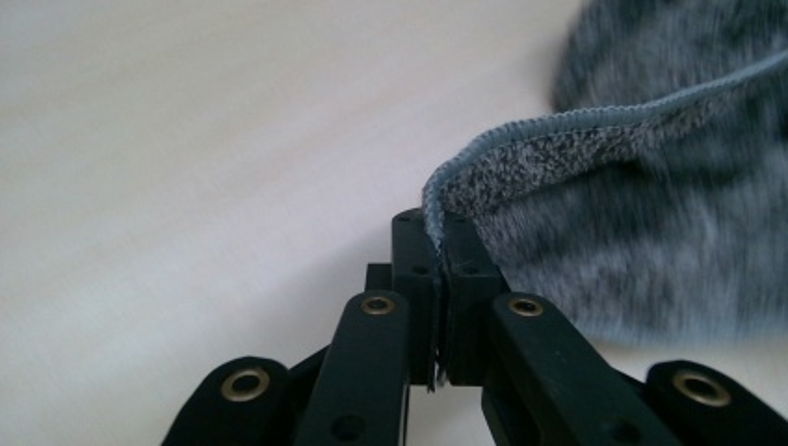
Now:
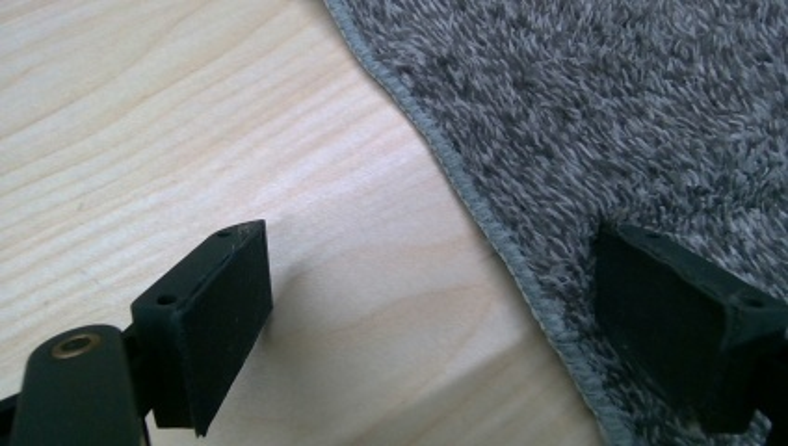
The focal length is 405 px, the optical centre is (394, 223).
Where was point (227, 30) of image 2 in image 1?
[218, 71]
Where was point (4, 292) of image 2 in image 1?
[42, 263]
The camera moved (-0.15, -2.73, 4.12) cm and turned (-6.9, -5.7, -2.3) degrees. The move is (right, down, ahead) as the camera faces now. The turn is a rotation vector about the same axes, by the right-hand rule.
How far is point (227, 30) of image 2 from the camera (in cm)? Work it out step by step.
In image 1: (218, 71)
Lens distortion: small
With the camera's turn undone = (218, 71) rotated by (6.9, 5.7, 2.3) degrees = (263, 13)
Shift in x = 263 − 227 = 36 px
Pixels from centre = 263 − 394 = -131 px
Depth = (focal length × move right − pixels from centre × move ahead) ÷ shift = (405 × (-0.15) − (-131) × 4.12) ÷ 36 = (-60.75 − (-539.72)) ÷ 36 = 478.97 ÷ 36 = 13.3 cm
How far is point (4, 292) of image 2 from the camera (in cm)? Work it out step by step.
In image 1: (42, 263)
Lens distortion: small
With the camera's turn undone = (42, 263) rotated by (6.9, 5.7, 2.3) degrees = (108, 201)
Shift in x = 108 − 4 = 104 px
Pixels from centre = 108 − 394 = -286 px
Depth = (focal length × move right − pixels from centre × move ahead) ÷ shift = (405 × (-0.15) − (-286) × 4.12) ÷ 104 = (-60.75 − (-1178.32)) ÷ 104 = 1117.57 ÷ 104 = 10.7 cm
